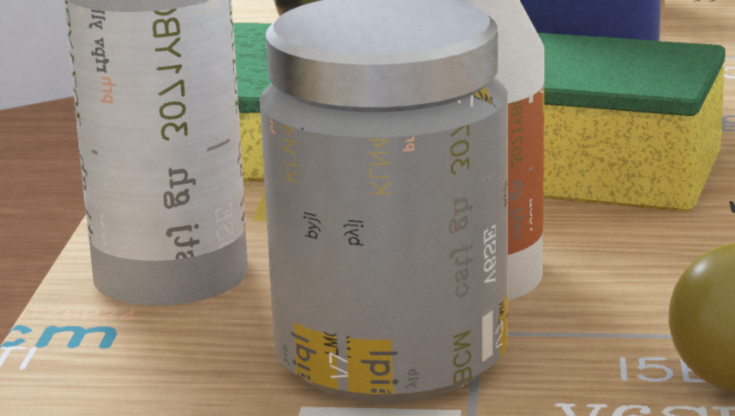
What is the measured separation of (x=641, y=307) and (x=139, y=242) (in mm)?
151

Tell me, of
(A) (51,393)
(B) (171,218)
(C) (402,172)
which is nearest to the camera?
(C) (402,172)

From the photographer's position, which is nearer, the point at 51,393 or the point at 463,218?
the point at 463,218

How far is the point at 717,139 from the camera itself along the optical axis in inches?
24.11

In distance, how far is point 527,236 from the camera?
1.681 feet

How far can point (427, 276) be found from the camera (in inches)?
17.30

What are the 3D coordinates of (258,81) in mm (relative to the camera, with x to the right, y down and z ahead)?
(-39, -46, 617)

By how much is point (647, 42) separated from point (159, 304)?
21.0 cm

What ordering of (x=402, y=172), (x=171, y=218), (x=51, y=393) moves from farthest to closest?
(x=171, y=218) > (x=51, y=393) > (x=402, y=172)

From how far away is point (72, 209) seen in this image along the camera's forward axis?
306.0 centimetres

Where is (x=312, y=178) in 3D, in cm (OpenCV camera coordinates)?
(-1.4, -0.8, 43.4)

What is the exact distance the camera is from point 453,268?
0.442 metres

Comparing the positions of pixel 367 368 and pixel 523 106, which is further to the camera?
pixel 523 106

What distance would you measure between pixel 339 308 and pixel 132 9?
10.9cm

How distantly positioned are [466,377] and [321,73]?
0.304 ft

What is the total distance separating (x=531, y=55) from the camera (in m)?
0.494

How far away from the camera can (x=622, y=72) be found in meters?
0.586

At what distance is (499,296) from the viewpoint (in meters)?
0.461

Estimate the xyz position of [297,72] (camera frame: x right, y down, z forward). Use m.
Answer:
(-0.017, -0.034, 0.429)

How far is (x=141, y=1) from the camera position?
0.483 metres

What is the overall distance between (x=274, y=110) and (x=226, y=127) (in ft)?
0.240

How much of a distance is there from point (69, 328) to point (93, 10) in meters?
0.094

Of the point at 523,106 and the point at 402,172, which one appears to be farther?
the point at 523,106
